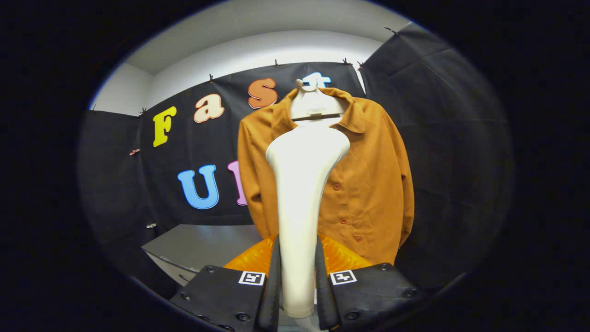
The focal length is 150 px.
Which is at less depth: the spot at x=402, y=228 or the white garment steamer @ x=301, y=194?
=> The white garment steamer @ x=301, y=194
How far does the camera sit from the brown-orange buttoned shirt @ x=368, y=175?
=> 331 mm
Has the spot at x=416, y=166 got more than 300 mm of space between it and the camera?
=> Yes
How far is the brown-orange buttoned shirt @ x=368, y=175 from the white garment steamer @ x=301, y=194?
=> 265 mm
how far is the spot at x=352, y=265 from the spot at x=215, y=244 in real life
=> 480 mm
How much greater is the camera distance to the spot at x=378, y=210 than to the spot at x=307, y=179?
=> 198 mm
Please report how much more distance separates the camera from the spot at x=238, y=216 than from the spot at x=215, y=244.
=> 492 mm
